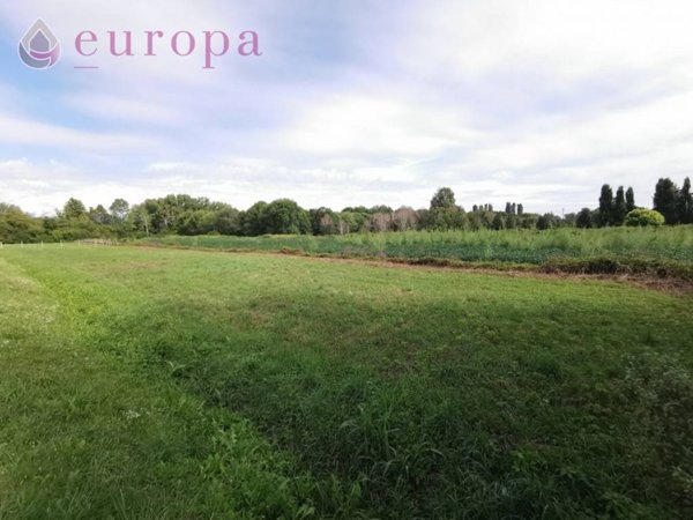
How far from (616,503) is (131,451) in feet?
11.9

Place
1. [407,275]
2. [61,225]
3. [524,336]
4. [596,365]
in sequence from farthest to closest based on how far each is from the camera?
1. [61,225]
2. [407,275]
3. [524,336]
4. [596,365]

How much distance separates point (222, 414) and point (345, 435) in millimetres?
1362

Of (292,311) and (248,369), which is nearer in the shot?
(248,369)

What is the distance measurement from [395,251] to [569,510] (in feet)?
61.4

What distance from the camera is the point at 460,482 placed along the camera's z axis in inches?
123

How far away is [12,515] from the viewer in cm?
229

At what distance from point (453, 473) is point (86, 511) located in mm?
2631

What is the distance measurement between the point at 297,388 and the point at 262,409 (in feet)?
1.55

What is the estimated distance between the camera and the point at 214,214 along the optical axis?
79.1 meters

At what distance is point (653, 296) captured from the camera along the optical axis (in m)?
8.61

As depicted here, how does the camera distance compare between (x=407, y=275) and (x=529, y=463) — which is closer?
(x=529, y=463)

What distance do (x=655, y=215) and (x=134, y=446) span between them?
37680 millimetres

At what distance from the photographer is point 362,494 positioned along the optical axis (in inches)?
123

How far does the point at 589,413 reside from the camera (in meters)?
3.81

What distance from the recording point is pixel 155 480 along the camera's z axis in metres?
2.90

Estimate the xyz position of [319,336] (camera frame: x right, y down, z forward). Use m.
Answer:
(-0.43, 1.22, 6.24)

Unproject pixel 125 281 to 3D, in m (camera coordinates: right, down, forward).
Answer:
(-6.99, 0.68, 12.38)

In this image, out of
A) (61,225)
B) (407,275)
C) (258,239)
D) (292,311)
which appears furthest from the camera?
(61,225)

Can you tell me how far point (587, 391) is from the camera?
4.15 metres

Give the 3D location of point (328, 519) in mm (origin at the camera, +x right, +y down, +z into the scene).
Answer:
(-129, 1867, 2820)

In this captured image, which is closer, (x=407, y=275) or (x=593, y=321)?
(x=593, y=321)

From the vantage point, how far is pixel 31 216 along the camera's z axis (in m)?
79.6
